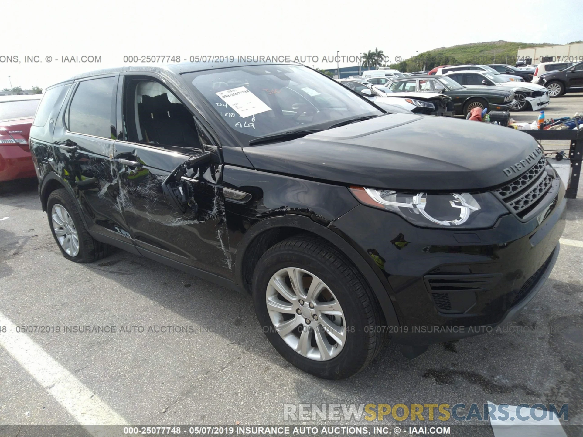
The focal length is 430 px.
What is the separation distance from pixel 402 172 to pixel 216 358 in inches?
65.6

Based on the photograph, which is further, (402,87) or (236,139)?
(402,87)

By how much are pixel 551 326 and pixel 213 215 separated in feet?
7.48

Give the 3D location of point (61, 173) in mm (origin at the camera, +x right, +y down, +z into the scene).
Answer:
(-2167, -427, 4039)

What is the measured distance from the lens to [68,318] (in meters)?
3.43

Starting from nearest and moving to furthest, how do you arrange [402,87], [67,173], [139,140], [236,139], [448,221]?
[448,221], [236,139], [139,140], [67,173], [402,87]

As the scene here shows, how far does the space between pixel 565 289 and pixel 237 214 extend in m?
2.49

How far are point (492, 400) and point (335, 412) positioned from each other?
2.67 ft

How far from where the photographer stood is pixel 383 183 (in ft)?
6.70

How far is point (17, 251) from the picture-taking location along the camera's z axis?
4.97 metres

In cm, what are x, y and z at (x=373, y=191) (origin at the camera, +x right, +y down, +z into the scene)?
(39, -13, 206)

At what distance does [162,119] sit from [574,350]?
302 cm

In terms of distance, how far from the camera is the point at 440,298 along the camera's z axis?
6.49ft

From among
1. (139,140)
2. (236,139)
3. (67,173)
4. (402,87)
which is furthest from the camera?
(402,87)

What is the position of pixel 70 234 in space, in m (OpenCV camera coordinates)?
(-2.27, 0.16, 4.40)

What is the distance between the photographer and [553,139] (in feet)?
15.6

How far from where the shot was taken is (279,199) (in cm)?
231

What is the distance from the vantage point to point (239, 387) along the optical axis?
249 centimetres

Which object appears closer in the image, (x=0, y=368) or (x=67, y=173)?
(x=0, y=368)

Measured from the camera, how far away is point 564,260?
3.60 metres

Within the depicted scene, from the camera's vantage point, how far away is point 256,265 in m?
2.55

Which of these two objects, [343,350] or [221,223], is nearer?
[343,350]

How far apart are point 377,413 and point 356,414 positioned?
4.4 inches
